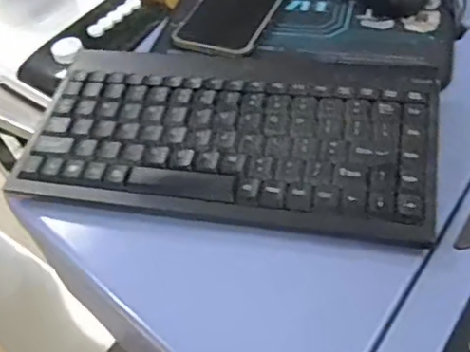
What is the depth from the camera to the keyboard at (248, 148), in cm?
43.0
